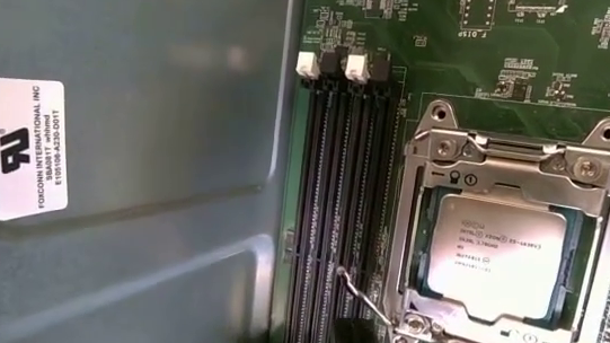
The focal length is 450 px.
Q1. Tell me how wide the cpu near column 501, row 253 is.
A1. ~4.3cm

